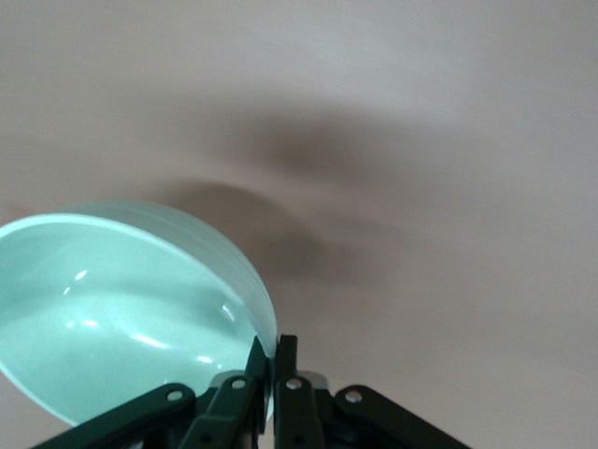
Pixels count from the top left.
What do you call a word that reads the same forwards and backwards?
A palindrome
Give me the depth of the surface at [207, 95]. Answer in centimetres.
about 22 centimetres
How far away from the viewer does the surface at [73, 238] sit? Answer in centimetres.
about 16 centimetres
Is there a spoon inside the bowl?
No
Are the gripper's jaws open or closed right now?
Closed on the rim
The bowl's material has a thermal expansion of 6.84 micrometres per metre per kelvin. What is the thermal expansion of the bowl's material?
It is 6.84 micrometres per metre per kelvin.
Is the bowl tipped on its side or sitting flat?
Tipped on its side
What's the depth of the green bowl seen at [122, 299] in this frame? Answer in centimetres.
about 18 centimetres
